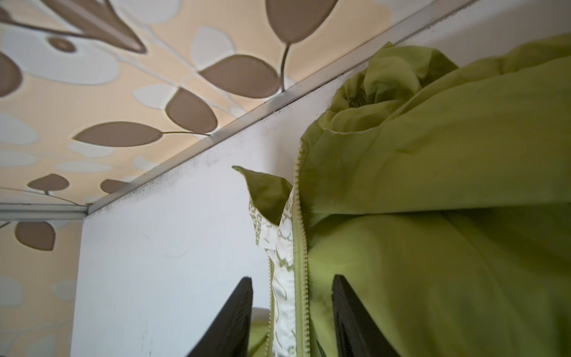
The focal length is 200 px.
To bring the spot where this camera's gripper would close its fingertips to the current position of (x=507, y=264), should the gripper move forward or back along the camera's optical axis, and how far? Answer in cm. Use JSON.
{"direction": "back", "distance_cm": 1.8}

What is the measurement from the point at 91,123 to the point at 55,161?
0.471 feet

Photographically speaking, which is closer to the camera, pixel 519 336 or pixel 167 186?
pixel 519 336

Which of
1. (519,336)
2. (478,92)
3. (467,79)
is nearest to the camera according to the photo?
(519,336)

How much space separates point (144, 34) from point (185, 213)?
238mm

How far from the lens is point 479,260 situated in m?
0.079

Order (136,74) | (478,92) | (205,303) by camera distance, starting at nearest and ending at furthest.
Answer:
(478,92)
(136,74)
(205,303)

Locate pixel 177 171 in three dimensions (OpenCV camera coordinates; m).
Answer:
(-0.209, -0.005, 0.361)

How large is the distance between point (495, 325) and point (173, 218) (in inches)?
15.45

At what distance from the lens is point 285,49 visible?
0.235m

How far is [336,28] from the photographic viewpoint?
22.3 centimetres

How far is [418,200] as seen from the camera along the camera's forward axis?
102 millimetres

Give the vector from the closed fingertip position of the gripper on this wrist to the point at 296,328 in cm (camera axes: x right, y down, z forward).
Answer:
(0.4, 5.5, 5.1)

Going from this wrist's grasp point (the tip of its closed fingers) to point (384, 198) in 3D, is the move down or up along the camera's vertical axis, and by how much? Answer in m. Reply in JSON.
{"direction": "up", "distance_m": 0.037}

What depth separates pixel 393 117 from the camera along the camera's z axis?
133 mm

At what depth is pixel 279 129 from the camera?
0.267 m

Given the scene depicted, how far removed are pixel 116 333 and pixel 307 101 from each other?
522 mm

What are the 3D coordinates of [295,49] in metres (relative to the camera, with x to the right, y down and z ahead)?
(0.003, -0.139, 0.237)

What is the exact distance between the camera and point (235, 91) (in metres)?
0.279

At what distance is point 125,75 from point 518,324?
345mm

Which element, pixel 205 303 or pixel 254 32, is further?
pixel 205 303

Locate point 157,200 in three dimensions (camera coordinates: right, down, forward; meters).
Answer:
(-0.256, 0.048, 0.377)

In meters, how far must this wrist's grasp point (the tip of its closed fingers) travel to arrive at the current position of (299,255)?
0.051

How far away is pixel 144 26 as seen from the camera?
18.3cm

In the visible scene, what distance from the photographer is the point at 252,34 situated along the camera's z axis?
0.689 ft

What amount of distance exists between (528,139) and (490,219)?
35 millimetres

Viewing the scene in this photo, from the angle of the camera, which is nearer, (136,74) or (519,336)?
(519,336)
